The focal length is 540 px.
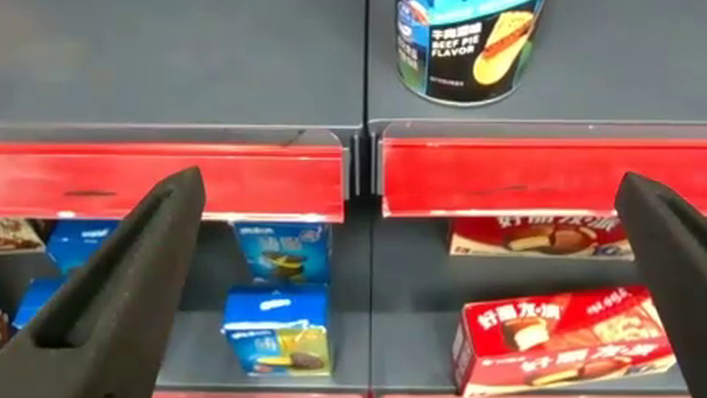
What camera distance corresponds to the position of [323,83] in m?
0.274

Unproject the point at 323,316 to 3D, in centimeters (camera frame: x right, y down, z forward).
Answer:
(-2.7, 10.5, 48.1)

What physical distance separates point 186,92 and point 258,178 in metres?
0.060

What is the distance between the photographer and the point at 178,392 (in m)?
0.553

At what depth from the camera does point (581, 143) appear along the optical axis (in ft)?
0.807

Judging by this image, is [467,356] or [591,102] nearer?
[591,102]

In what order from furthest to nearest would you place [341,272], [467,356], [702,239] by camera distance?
[341,272], [467,356], [702,239]

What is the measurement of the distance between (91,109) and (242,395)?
14.78 inches

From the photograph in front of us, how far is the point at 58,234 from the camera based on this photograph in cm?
55.0

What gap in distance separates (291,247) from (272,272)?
48mm

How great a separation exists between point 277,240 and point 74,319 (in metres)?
0.475

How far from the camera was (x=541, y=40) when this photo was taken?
0.286 m

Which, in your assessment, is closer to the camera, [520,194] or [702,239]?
[702,239]

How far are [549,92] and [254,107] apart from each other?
0.146 meters

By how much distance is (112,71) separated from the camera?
0.287 meters

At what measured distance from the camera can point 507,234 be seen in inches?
24.00

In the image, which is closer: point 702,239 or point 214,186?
point 702,239

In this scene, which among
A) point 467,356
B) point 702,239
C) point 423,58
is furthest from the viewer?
point 467,356

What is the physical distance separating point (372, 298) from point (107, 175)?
0.400m

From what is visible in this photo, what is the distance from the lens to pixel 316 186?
0.852ft

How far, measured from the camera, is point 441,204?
26.3cm

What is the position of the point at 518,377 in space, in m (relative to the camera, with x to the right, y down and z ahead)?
(0.162, 0.174, 0.516)

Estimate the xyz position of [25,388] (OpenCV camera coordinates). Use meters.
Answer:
(-0.042, 0.025, 0.071)
